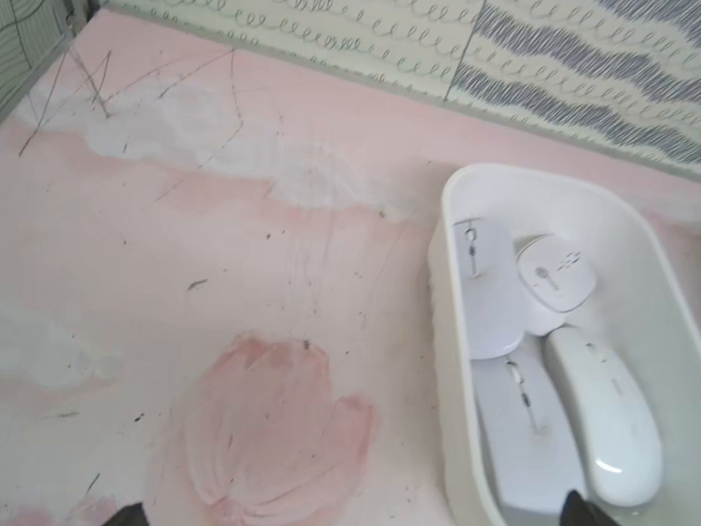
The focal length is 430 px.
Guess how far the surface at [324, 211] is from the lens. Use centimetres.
34.2 centimetres from the camera.
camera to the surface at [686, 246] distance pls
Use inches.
16.0 inches.
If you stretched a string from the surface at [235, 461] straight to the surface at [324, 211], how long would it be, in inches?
Around 7.2 inches.
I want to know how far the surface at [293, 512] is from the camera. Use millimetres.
That's 225 millimetres.
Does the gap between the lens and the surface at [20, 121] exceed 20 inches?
no
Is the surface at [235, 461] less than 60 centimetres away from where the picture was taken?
yes
